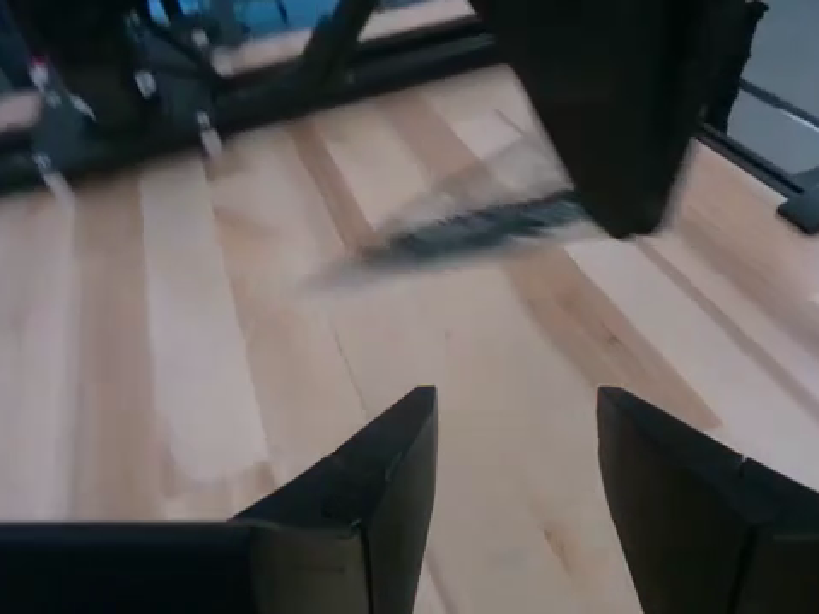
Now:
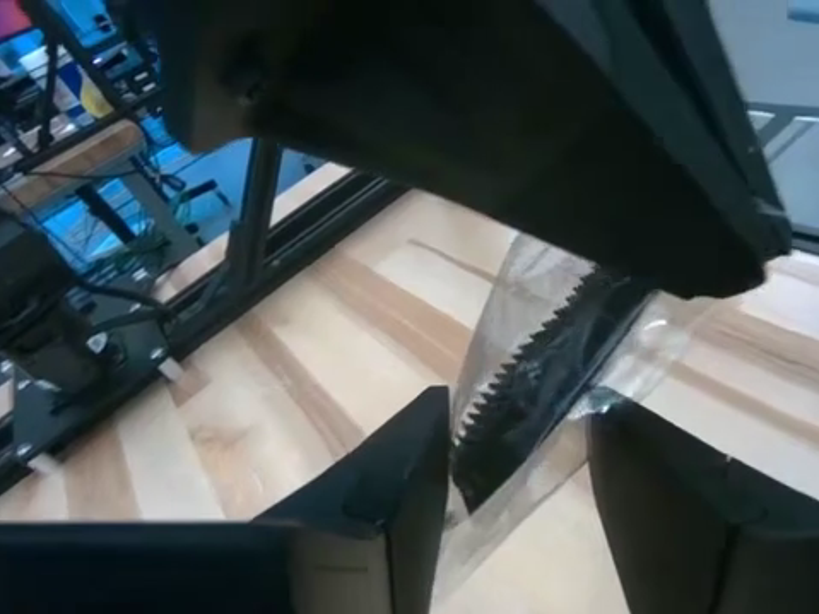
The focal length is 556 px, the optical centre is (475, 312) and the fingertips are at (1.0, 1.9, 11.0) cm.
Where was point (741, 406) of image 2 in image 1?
[787, 387]
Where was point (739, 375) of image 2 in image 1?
[796, 360]
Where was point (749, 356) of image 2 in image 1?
[811, 346]
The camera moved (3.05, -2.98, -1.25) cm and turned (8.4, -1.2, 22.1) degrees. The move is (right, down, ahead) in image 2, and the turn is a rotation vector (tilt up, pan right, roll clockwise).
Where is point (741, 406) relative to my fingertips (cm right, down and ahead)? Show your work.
Same point in image 1: (787, 387)
Lens distortion: small
Corrected for the turn = (787, 387) rotated by (-8.4, 1.2, -22.1) degrees = (828, 341)
Shift in x = 828 − 741 = 87 px
Pixels from centre = 828 − 475 = 353 px
Depth = (focal length × move right − pixels from centre × move ahead) / shift = (556 × 3.05 − 353 × (-1.25)) / 87 = (1695.8 − (-441.25)) / 87 = 2137.05 / 87 = 24.6 cm
Right of the camera = (x − centre x) × depth / focal length = (741 − 475) × 24.6 / 556 = 11.8 cm
Down from the camera = (y − centre y) × depth / focal length = (406 − 312) × 24.6 / 556 = 4.2 cm
From the fingertips = (right, down, depth) − fingertips = (11.8, 4.2, 24.6) − (1.0, 1.9, 11.0) = (10.8, 2.3, 13.6) cm
Between the fingers? no
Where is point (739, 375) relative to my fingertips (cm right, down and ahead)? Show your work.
Same point in image 1: (796, 360)
Lens distortion: small
Corrected for the turn = (796, 360) rotated by (-8.4, 1.2, -22.1) degrees = (824, 312)
Shift in x = 824 − 739 = 85 px
Pixels from centre = 824 − 475 = 349 px
Depth = (focal length × move right − pixels from centre × move ahead) / shift = (556 × 3.05 − 349 × (-1.25)) / 85 = (1695.8 − (-436.25)) / 85 = 2132.05 / 85 = 25.1 cm
Right of the camera = (x − centre x) × depth / focal length = (739 − 475) × 25.1 / 556 = 11.9 cm
Down from the camera = (y − centre y) × depth / focal length = (375 − 312) × 25.1 / 556 = 2.8 cm
From the fingertips = (right, down, depth) − fingertips = (11.9, 2.8, 25.1) − (1.0, 1.9, 11.0) = (10.9, 0.9, 14.1) cm
Between the fingers? no
